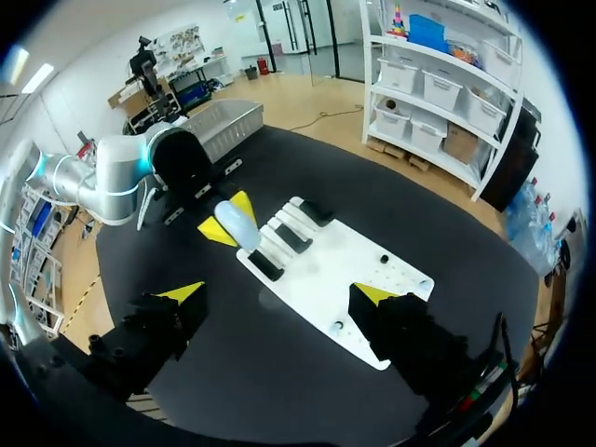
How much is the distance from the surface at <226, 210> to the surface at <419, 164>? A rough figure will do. 1.7 m
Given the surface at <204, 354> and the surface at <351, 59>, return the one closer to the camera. the surface at <204, 354>
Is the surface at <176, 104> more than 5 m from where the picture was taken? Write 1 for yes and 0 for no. 0
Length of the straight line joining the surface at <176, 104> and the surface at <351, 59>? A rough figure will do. 3.1 m
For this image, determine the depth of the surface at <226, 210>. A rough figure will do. 0.2 m
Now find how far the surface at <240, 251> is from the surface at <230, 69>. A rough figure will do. 5.0 m
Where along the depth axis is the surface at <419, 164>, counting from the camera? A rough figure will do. 1.3 m
